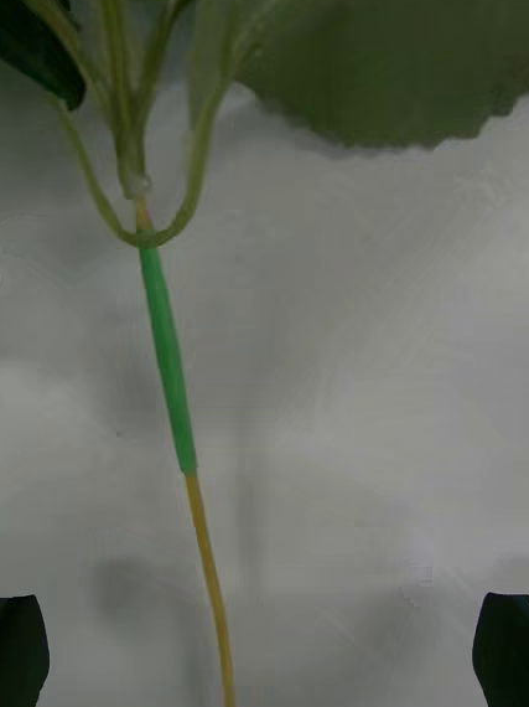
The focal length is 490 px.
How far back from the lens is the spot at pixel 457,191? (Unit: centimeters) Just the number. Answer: 10.4
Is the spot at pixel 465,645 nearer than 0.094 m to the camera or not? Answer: No
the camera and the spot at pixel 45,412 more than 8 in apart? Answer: No
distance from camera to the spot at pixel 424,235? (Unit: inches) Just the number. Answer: 4.2
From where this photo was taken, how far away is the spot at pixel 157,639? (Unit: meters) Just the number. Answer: 0.126
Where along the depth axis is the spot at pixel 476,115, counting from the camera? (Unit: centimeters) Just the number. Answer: 10.1
